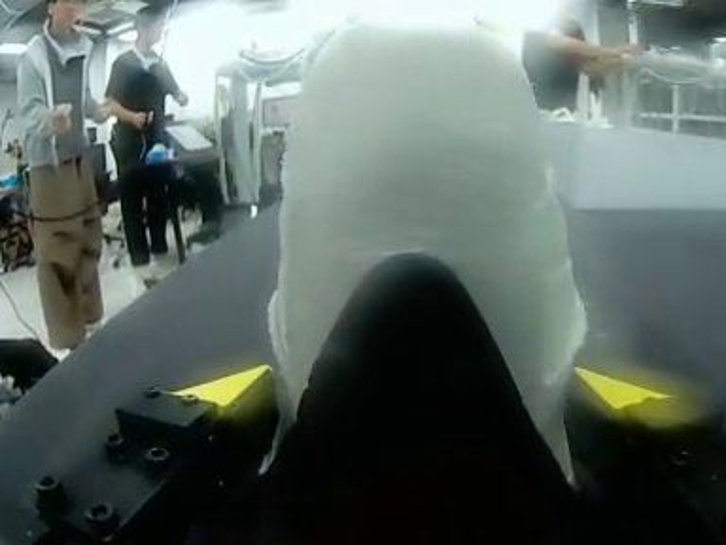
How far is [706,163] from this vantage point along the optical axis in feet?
1.173

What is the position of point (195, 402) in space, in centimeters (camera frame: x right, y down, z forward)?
(-3.8, 2.9, 8.2)

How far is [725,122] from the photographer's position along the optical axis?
2.149 meters

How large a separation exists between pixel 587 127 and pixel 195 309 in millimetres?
420

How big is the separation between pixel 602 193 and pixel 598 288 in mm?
244

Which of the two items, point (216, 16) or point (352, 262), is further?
point (216, 16)

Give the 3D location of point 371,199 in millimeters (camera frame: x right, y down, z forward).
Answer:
(1, -13, 71)

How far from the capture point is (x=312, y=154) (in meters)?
0.074

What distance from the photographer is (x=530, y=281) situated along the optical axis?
3.06 inches

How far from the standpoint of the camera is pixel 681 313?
0.171m

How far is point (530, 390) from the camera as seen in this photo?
0.280 feet

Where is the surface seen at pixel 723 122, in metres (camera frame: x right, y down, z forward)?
(3.028, -1.226, 2.173)

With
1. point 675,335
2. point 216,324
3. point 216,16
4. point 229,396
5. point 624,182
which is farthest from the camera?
point 216,16

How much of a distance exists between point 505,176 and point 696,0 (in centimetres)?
504.4

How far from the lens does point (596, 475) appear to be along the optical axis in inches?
2.70

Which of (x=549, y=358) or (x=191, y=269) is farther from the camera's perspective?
(x=191, y=269)

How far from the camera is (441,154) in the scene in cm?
6.7

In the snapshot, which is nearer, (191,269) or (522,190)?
(522,190)

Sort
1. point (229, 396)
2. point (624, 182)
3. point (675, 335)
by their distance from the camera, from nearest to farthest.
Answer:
point (229, 396) → point (675, 335) → point (624, 182)

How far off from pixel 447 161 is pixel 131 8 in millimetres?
5634

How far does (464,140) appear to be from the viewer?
0.219 ft

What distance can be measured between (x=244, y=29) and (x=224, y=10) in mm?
666
